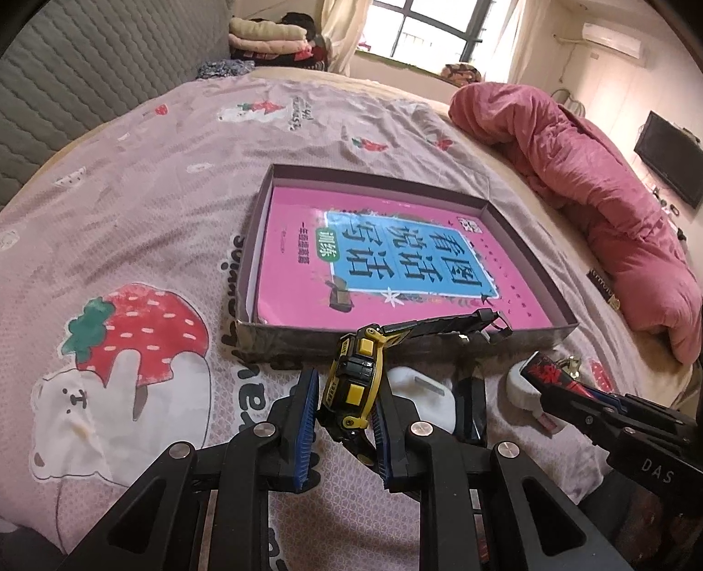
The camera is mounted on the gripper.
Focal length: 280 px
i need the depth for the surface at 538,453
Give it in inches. Around 6.2 inches
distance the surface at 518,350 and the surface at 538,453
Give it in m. Around 0.096 metres
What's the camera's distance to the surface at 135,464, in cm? Around 9.8 centimetres
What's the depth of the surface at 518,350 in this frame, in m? Around 0.221 metres
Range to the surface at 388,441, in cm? Around 7.3 centimetres
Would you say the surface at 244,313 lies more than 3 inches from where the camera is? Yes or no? Yes
